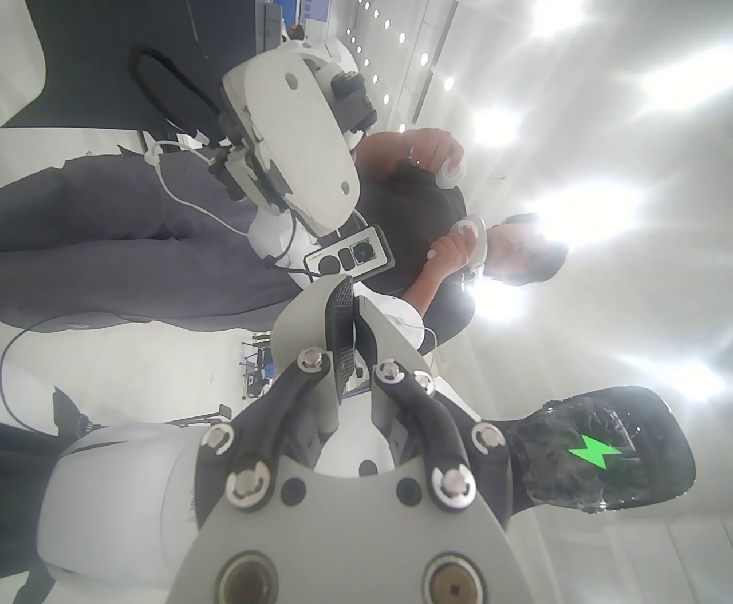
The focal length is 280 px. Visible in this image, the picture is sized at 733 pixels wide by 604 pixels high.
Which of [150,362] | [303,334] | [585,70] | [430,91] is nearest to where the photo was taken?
[303,334]

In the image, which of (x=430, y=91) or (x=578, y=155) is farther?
(x=430, y=91)

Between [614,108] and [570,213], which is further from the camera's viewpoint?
[570,213]

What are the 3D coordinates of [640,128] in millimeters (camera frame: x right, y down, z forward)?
(3436, -2130, 2958)

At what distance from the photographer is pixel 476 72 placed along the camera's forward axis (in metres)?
4.59

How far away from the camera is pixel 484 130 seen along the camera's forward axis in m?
4.71

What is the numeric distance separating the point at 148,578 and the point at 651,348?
4.95 m

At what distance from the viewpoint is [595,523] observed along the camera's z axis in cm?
356.9

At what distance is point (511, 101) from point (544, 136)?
2.860 feet

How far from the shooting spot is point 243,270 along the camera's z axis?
0.61 metres

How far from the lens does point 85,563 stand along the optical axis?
0.986ft

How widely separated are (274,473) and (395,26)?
26.445 ft

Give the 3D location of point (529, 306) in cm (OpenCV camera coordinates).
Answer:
(287.7, 4.1, 447.0)

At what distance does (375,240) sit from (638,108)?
4.91 m

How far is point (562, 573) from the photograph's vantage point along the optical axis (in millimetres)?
3805

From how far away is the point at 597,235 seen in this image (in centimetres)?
364.5

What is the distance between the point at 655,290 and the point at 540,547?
411.7 cm

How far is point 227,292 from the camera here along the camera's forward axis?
0.60m

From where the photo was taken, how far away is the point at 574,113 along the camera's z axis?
3.57 meters

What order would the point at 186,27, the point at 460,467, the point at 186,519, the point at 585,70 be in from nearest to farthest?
the point at 460,467 → the point at 186,519 → the point at 186,27 → the point at 585,70

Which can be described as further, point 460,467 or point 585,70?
point 585,70

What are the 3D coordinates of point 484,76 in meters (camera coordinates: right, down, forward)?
(2.220, -3.939, 4.504)

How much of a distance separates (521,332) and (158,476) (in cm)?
517.4
